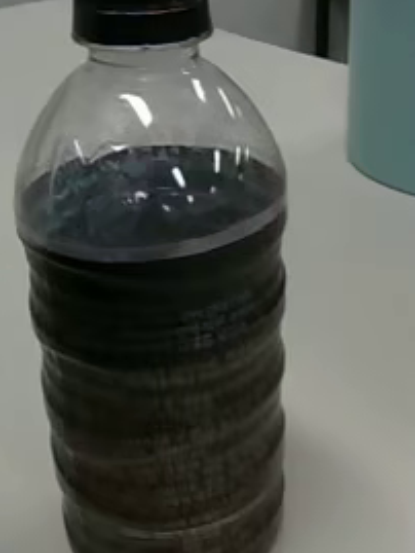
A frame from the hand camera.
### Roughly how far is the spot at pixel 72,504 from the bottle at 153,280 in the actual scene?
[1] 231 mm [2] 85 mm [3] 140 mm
[2]

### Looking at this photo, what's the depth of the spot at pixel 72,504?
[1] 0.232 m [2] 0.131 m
[1]

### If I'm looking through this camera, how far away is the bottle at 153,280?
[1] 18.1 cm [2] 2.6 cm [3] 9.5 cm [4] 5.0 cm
[1]

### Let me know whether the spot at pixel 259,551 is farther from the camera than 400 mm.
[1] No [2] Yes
[1]

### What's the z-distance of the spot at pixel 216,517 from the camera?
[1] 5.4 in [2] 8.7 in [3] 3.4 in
[2]

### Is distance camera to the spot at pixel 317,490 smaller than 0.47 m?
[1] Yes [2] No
[1]

